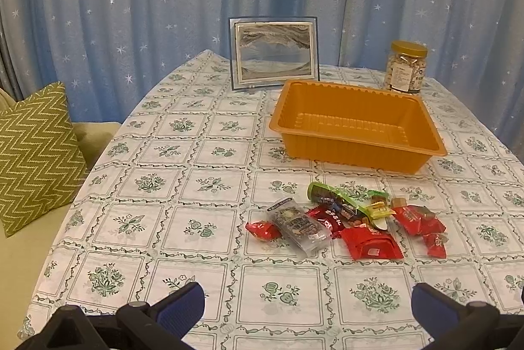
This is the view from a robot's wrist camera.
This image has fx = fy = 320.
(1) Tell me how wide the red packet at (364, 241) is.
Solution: It's about 34 millimeters across.
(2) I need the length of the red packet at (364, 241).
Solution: Estimated 60 millimeters.
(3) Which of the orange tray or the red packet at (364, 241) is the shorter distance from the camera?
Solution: The red packet sits closer.
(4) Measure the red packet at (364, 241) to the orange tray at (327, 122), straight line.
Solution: 320 millimeters or so.
